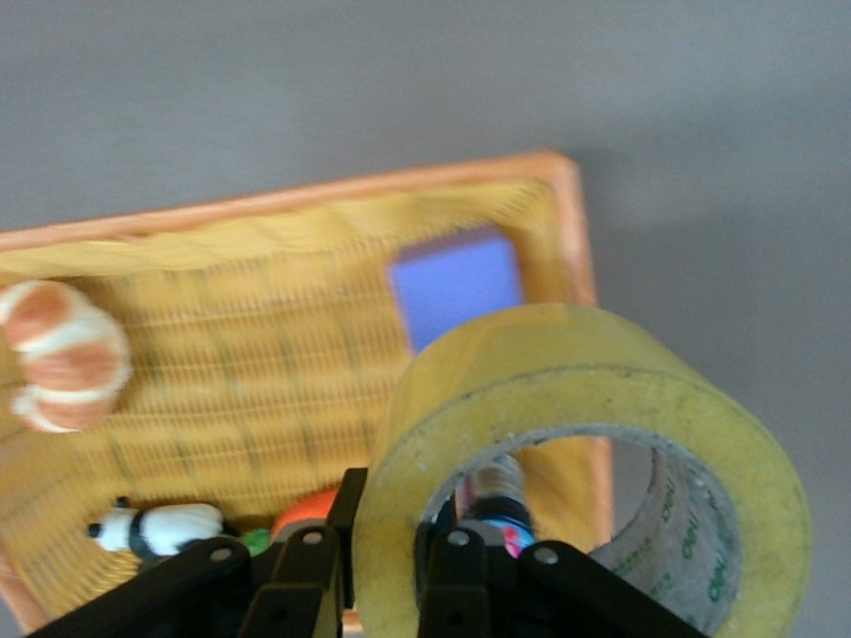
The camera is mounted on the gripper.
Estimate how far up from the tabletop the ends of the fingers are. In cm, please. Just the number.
18.7

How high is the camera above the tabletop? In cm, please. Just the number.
32.5

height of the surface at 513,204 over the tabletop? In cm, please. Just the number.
4.3

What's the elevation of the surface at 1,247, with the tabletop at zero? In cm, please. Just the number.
6.3

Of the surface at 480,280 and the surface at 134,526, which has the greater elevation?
surface at 480,280

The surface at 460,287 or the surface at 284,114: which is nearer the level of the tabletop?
surface at 284,114

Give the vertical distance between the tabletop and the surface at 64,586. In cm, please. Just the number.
4.1

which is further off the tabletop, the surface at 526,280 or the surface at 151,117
surface at 526,280

